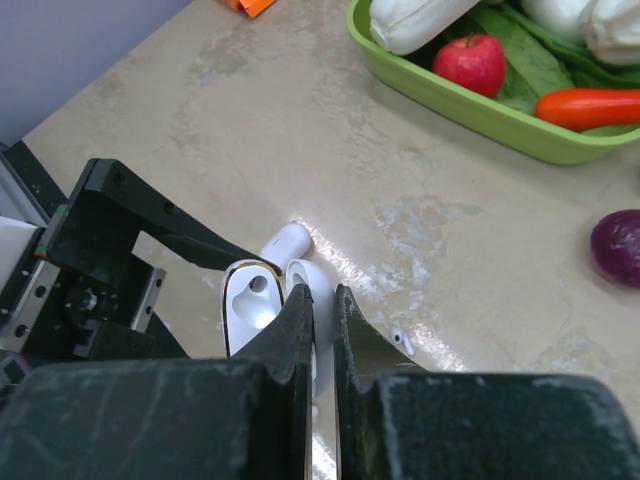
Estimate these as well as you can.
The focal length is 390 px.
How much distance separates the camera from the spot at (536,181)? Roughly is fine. 432 mm, roughly.
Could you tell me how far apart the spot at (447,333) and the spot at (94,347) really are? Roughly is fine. Roughly 305 mm in a straight line.
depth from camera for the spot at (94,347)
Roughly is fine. Roughly 217 mm.
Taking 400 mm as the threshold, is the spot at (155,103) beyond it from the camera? yes
